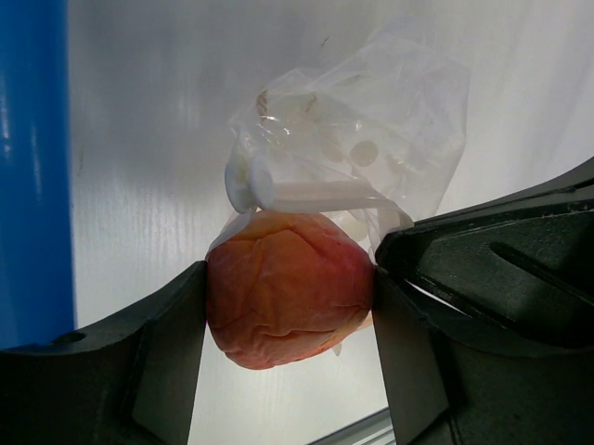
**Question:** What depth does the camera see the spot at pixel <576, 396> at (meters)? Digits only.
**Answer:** 0.044

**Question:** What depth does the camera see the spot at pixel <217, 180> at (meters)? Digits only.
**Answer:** 0.219

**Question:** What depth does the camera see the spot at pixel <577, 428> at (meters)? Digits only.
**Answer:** 0.045

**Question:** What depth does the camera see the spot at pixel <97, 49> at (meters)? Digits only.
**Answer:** 0.164

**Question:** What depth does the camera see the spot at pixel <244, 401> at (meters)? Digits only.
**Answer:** 0.312

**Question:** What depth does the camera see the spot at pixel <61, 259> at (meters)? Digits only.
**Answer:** 0.082

